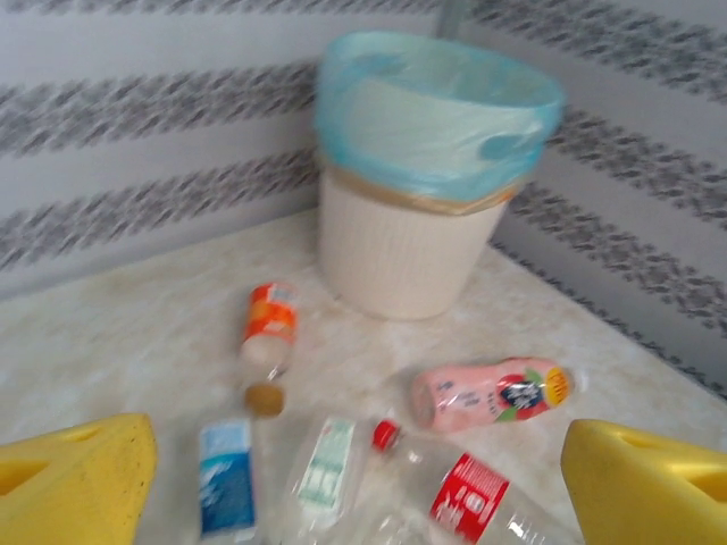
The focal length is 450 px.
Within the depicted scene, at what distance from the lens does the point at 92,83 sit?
0.475 metres

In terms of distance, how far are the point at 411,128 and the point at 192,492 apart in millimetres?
384

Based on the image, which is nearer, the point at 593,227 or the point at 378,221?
the point at 378,221

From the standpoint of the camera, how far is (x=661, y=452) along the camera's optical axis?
74mm

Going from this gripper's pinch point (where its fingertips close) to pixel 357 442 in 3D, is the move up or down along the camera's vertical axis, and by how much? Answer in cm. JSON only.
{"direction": "down", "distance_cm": 11.1}

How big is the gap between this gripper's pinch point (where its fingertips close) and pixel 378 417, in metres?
0.408

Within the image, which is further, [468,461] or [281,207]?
[281,207]

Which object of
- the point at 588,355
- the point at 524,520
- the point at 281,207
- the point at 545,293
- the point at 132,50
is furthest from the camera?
the point at 281,207

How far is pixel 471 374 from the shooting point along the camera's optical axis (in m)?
0.462

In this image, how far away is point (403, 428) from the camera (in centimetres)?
47.8

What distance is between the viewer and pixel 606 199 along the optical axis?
67.5 centimetres

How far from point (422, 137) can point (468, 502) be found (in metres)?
0.323

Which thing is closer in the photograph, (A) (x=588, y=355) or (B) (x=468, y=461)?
(B) (x=468, y=461)

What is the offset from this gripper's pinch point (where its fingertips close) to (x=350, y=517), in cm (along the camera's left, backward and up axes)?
(0.6, -30.5, -18.2)

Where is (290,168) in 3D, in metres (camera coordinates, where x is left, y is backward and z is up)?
(0.107, -0.728, 0.175)

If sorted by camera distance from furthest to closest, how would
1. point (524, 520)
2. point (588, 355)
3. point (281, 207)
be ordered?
point (281, 207) → point (588, 355) → point (524, 520)

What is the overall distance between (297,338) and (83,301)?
0.267 m

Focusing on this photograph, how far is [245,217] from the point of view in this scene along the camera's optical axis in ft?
2.365

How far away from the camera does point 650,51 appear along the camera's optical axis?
1.877ft

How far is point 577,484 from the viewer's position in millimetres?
89

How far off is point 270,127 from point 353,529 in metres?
0.532

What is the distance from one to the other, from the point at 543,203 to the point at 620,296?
0.635 ft

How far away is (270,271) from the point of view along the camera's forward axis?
64.1 centimetres

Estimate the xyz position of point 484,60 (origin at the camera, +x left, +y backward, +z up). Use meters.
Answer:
(-0.167, -0.577, 0.280)

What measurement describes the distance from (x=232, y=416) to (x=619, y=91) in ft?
2.144

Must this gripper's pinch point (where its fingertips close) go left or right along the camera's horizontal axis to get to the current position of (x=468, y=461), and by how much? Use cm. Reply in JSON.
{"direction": "right", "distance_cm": 10.0}

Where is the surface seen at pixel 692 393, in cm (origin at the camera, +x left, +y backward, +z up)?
(-44.1, -57.9, -15.4)
